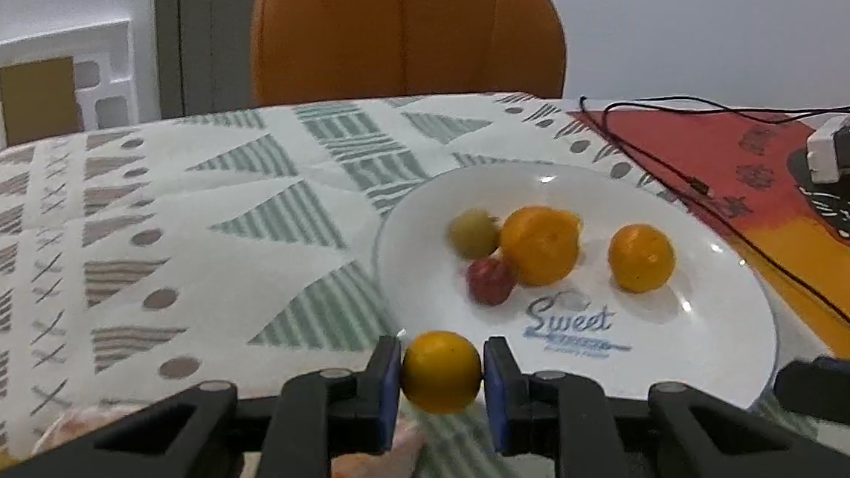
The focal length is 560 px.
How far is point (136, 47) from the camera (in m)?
1.341
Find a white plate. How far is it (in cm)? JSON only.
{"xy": [704, 331], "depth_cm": 26.7}
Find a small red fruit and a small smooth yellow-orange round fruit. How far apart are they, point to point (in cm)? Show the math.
Small red fruit: at (489, 278), depth ~ 27.2 cm
Small smooth yellow-orange round fruit: at (440, 368), depth ~ 13.3 cm
Gap across the image ~ 2.4 cm
Depth gap = 27.2 - 13.3 = 13.9 cm
Total distance = sqrt(gap across the image**2 + depth gap**2) = sqrt(2.4**2 + 13.9**2) = 14.1 cm
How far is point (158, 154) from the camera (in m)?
0.362
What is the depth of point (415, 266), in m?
0.267
